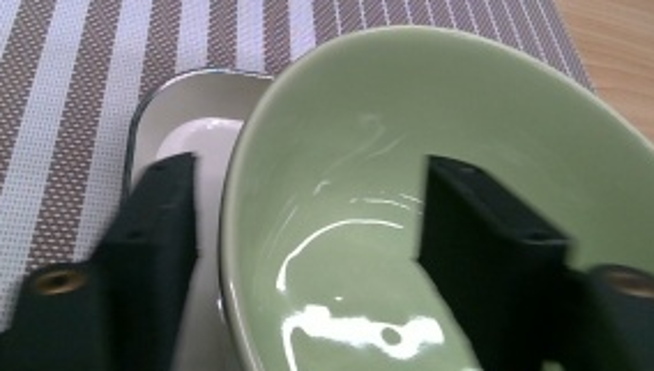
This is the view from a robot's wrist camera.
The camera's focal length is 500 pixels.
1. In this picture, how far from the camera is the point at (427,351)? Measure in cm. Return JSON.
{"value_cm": 15.8}
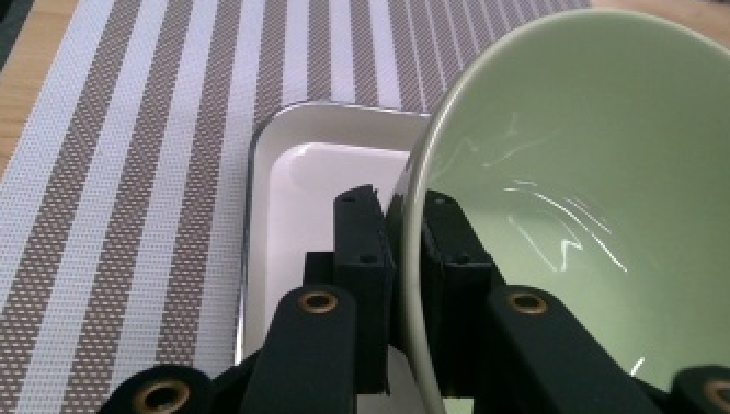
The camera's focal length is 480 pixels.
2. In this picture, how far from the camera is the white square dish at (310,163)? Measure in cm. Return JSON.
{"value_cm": 19.2}
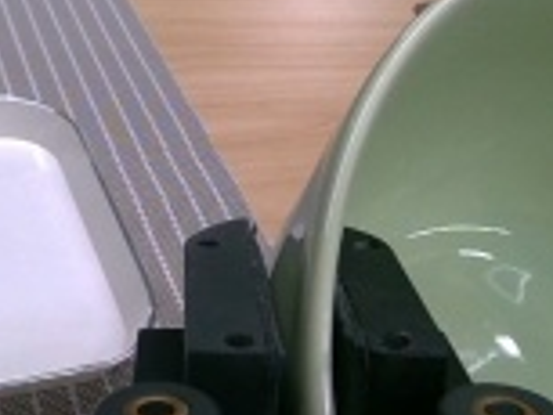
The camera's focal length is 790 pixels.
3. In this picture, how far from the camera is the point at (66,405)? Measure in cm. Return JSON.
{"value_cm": 25.4}
